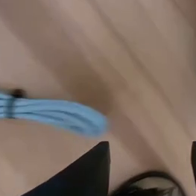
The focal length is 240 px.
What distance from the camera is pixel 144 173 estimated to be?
173 mm

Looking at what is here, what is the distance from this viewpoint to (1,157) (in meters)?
0.182

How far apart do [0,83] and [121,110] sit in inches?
3.17

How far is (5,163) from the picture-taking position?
18.3 cm

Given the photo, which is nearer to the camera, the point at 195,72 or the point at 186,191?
the point at 195,72

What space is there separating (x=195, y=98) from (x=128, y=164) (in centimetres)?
6.7

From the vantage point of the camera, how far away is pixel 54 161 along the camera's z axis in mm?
178

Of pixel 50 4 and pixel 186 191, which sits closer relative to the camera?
pixel 50 4

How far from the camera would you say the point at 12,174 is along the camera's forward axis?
0.185 metres

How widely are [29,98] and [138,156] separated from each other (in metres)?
0.085

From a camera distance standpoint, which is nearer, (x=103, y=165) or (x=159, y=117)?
(x=103, y=165)

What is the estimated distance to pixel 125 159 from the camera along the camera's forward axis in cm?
17.2

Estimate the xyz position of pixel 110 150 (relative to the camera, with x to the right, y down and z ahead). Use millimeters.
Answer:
(9, 37, 171)

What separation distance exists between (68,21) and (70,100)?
5.0cm

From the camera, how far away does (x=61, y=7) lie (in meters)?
0.149

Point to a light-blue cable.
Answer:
(13,107)

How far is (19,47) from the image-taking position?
159mm

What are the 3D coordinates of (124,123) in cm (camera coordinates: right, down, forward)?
(1.8, 1.7, 16.4)
